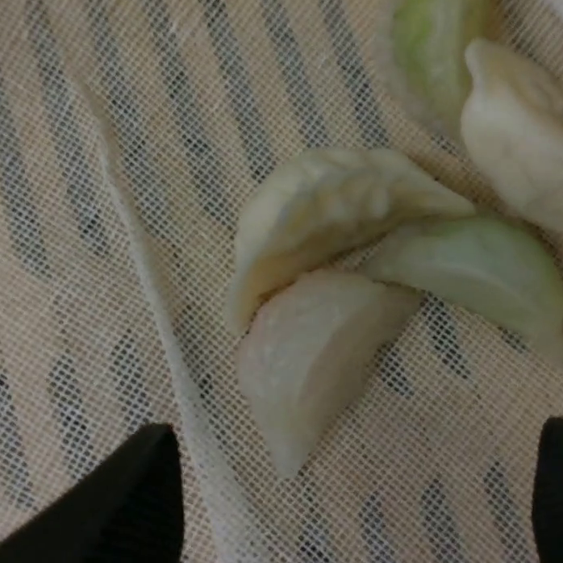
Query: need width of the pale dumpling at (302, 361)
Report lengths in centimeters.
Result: ~2.9 cm.
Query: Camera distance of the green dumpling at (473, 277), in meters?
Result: ~0.155 m.
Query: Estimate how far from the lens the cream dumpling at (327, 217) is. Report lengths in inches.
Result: ~6.0 in.
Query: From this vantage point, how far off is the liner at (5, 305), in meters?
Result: ~0.158 m.
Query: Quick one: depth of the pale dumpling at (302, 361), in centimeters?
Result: ~14.7 cm.
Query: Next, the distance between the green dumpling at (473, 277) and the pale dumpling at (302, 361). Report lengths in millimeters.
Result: ~41 mm.
